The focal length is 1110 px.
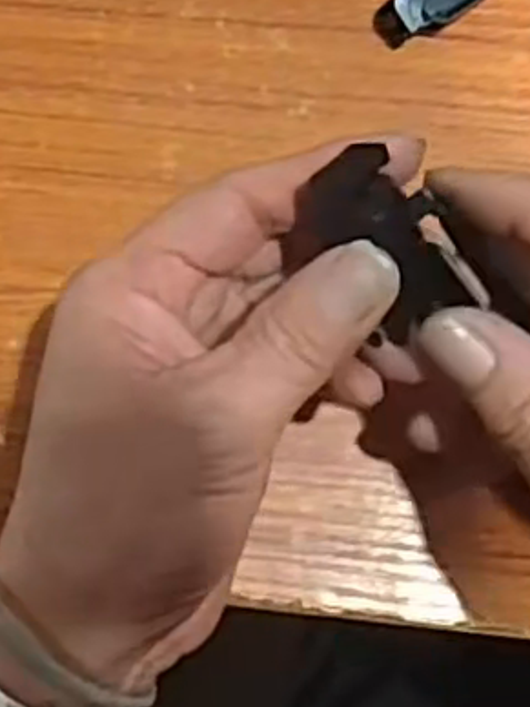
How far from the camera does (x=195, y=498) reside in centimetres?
25.1

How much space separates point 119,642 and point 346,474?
0.098 metres

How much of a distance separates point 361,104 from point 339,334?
0.120 meters

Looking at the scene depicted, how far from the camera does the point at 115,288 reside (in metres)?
0.268

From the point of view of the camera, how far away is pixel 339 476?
0.332m

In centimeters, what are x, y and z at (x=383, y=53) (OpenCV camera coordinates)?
(3.9, -9.7, 35.7)

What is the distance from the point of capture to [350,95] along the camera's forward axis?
35.4cm

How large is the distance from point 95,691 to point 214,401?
0.238 feet

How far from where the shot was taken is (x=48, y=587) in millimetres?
254

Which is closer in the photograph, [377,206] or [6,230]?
[377,206]

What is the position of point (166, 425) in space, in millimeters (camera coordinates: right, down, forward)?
(-22, 16, 250)

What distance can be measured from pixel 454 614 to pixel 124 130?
175 millimetres

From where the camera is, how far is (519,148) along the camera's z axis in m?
0.352

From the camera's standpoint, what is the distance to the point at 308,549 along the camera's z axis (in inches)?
12.92

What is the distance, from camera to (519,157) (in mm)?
351

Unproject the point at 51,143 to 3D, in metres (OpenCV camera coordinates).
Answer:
(-0.068, -0.067, 0.346)

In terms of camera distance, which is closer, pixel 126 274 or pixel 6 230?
pixel 126 274

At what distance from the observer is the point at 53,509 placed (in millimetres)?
254

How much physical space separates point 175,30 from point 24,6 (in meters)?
0.051

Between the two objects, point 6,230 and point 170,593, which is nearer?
point 170,593

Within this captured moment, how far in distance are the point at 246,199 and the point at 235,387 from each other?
0.050 metres
